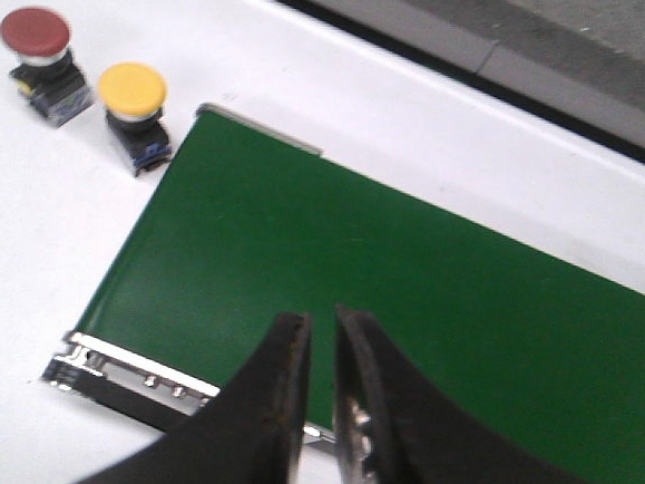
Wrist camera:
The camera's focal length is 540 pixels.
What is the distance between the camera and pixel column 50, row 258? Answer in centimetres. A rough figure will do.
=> 34 centimetres.
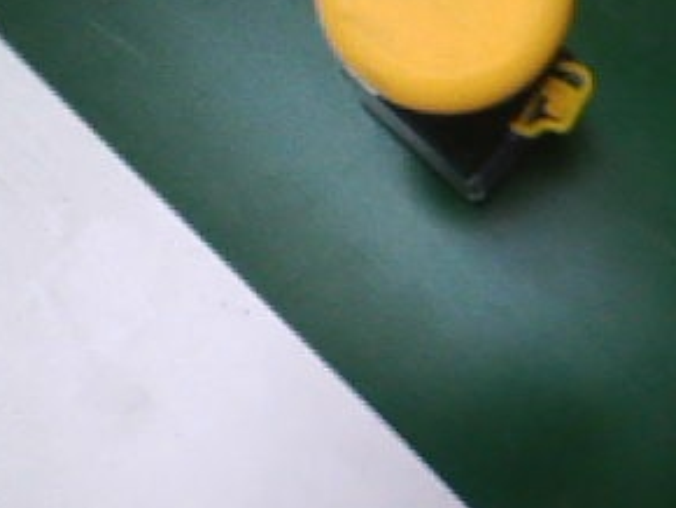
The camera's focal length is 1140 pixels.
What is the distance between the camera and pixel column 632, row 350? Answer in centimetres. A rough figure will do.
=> 23 centimetres.
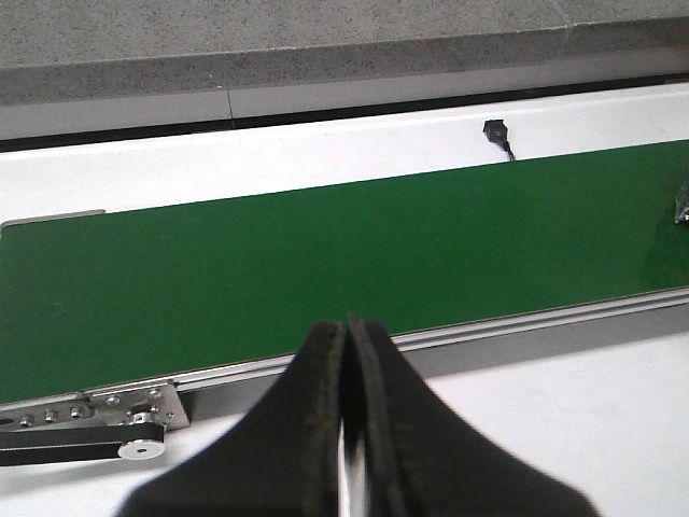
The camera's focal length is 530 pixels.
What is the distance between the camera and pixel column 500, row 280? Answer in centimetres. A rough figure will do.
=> 38 centimetres.
